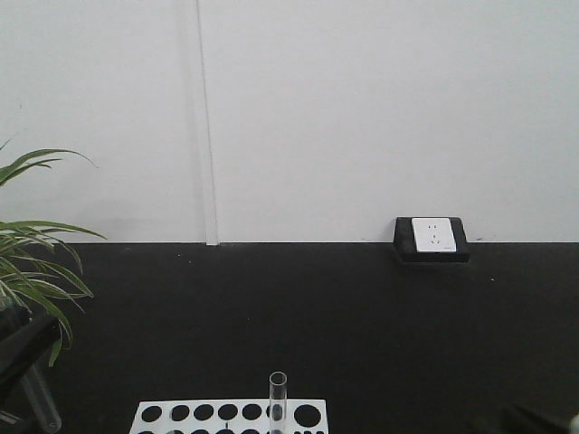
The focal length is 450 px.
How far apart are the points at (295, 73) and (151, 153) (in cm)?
35.8
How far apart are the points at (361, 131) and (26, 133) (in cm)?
72.4
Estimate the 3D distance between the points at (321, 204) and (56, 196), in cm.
61.3
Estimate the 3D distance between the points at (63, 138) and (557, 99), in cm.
105.2
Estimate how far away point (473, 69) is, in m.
0.905
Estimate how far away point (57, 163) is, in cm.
99.8
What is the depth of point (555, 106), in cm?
92.8
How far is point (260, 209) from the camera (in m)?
1.037
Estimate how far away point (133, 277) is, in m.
0.950
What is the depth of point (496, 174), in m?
1.004
